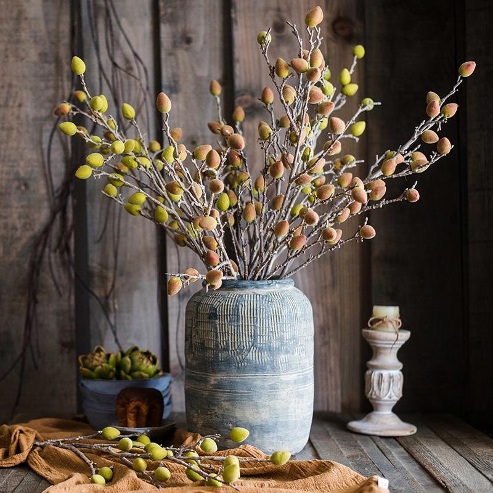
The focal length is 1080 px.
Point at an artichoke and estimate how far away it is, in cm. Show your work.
Pixel: (137, 365)
Endpoints: (116, 363), (158, 366)
Size in the image = √((158 − 116)² + (366 − 363)²) = 42 px
Actual size ≈ 7.8 cm
Depth = focal length × actual size ÷ size in the image = 1080 × 7.8 ÷ 42 = 200.6 cm
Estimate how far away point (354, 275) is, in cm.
217.6
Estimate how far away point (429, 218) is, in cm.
215.0
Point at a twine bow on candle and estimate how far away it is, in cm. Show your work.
Pixel: (384, 321)
Endpoints: (368, 321), (402, 323)
Size in the image = √((402 − 368)² + (323 − 321)²) = 34 px
Actual size ≈ 6.3 cm
Depth = focal length × actual size ÷ size in the image = 1080 × 6.3 ÷ 34 = 200.1 cm
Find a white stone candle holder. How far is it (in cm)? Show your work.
Pixel: (383, 386)
Endpoints: (382, 435), (386, 332)
Size in the image = √((386 − 382)² + (435 − 332)²) = 103 px
Actual size ≈ 19.1 cm
Depth = focal length × actual size ÷ size in the image = 1080 × 19.1 ÷ 103 = 200.3 cm
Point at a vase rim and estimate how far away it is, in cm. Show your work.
Pixel: (257, 284)
Endpoints: (222, 285), (294, 283)
Size in the image = √((294 − 222)² + (285 − 283)²) = 72 px
Actual size ≈ 12.2 cm
Depth = focal length × actual size ÷ size in the image = 1080 × 12.2 ÷ 72 = 183.0 cm
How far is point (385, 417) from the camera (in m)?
1.985
